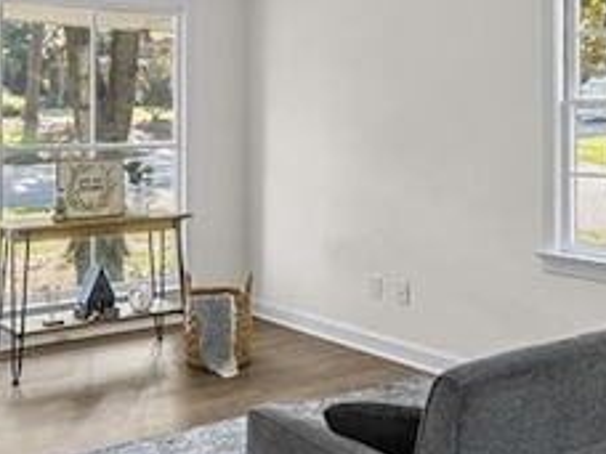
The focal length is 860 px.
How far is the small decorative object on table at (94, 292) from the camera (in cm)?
472.7
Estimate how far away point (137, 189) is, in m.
5.357
